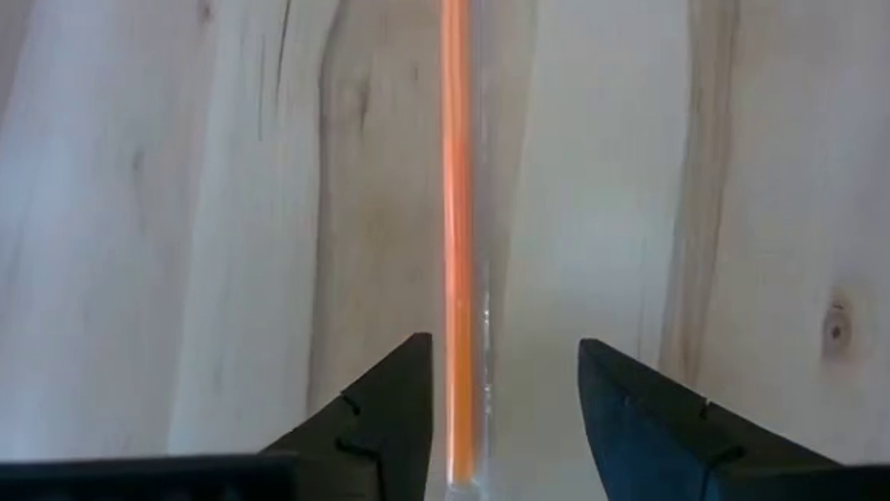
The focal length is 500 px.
Question: How distant is the thin orange stick at (457, 148) from the gripper fingertips? Roughly is fine.
Answer: about 6 cm

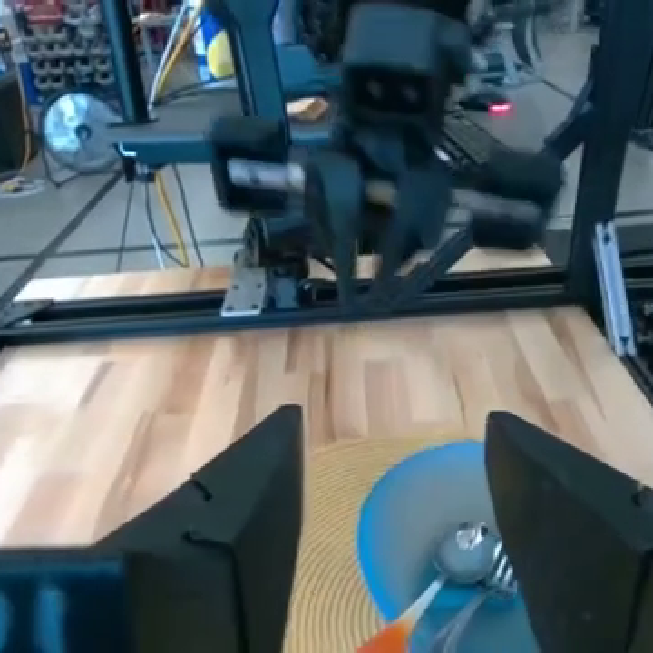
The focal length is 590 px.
Question: How distant is the spoon at (465, 559) from the gripper fingertips? Roughly is fine.
Answer: about 35 cm

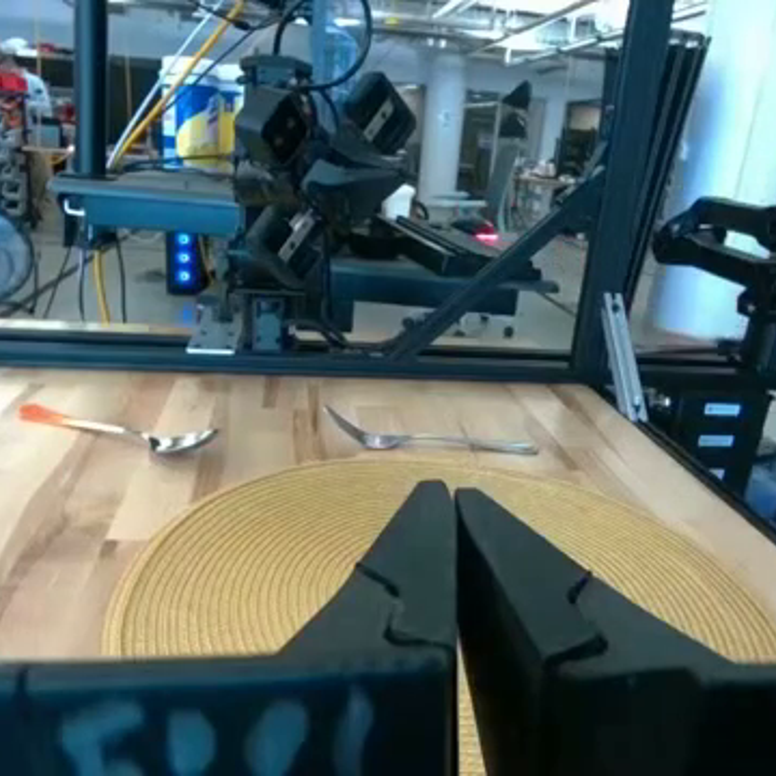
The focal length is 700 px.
Question: How distant is the utensil at (373, 440) from the gripper fingertips? Roughly is fine.
Answer: about 35 cm

